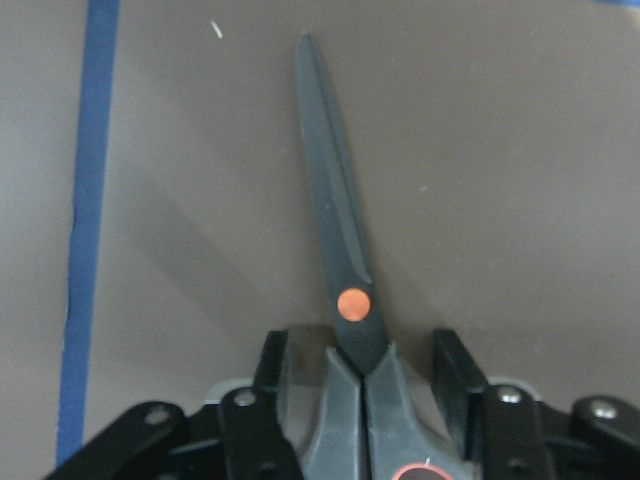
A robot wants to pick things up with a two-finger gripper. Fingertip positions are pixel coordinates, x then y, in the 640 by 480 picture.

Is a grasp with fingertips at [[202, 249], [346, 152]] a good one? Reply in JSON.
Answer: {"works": false, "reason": "slips"}

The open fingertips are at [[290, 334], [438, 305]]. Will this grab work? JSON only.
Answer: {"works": true}

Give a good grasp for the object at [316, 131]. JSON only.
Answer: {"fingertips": [[267, 333], [461, 296]]}

